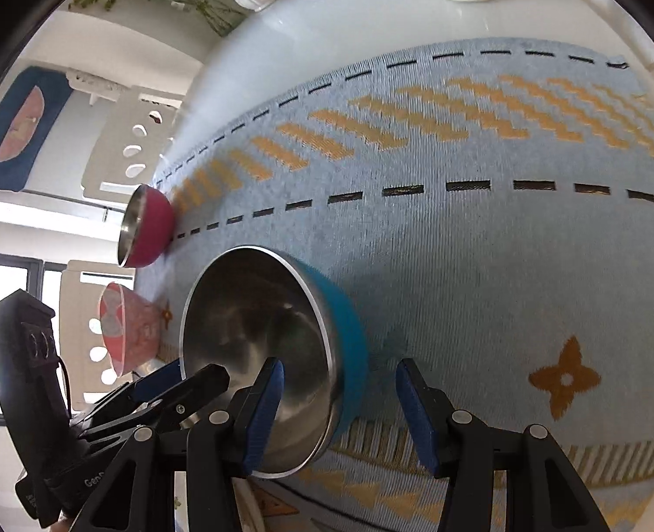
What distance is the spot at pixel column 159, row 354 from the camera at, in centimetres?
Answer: 31.0 cm
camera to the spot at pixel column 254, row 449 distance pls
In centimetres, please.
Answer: 6.3 cm
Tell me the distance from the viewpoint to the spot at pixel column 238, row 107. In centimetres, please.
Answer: 29.9 cm
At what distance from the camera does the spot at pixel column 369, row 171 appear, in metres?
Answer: 0.170 m
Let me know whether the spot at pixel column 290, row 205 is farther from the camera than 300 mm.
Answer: No
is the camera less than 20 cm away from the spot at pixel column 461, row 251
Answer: Yes
